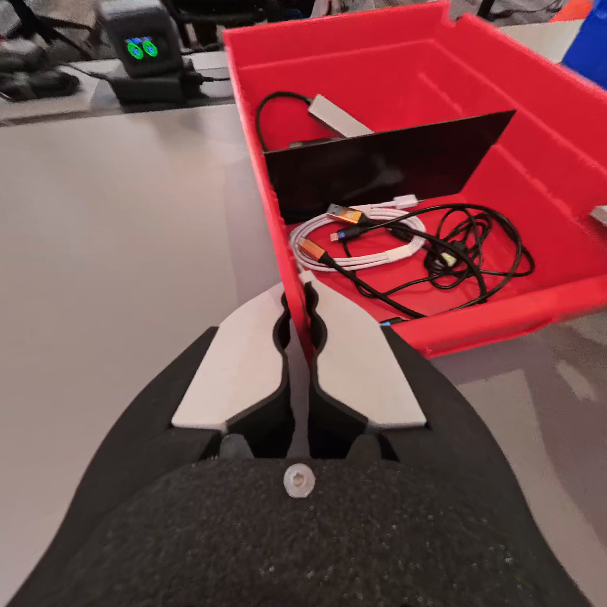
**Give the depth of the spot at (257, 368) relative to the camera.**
7.8cm

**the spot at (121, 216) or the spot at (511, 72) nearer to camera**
The spot at (511, 72)

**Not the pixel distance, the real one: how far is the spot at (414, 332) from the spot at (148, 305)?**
20.5cm

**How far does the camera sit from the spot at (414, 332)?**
13.7cm

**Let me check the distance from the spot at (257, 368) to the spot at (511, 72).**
28.8cm

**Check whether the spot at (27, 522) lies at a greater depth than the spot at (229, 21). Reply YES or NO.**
NO

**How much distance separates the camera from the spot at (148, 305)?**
21.3cm

